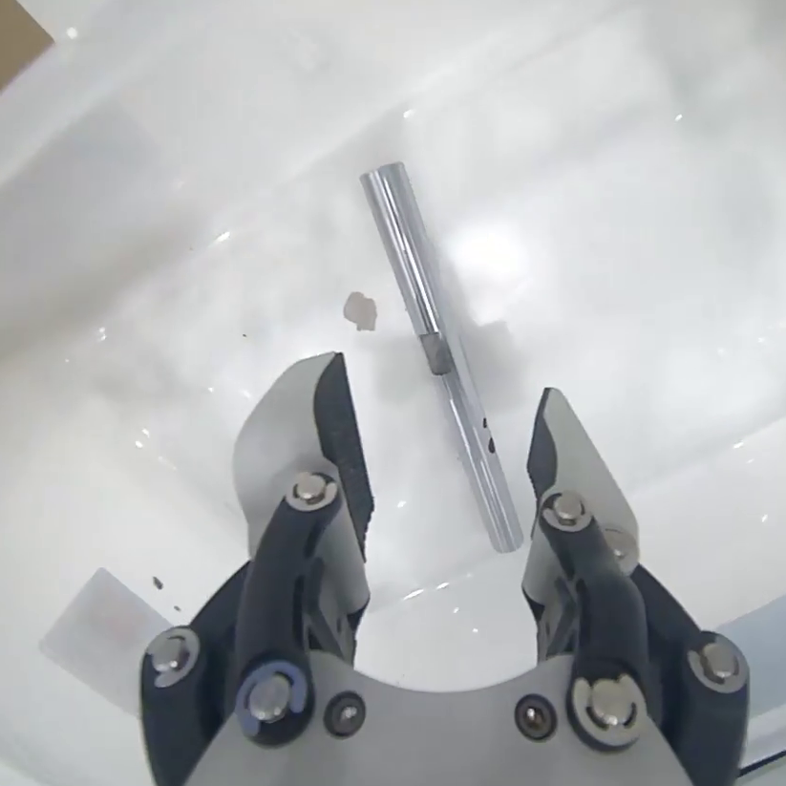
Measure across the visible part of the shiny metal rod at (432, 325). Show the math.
Real size ≈ 15.7 cm
Edges: (380, 167), (508, 551)
Size in the image = √((508 − 380)² + (551 − 167)²) = 405 px
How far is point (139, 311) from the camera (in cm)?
15.6
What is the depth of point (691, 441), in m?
0.187
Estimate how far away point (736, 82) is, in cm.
13.7
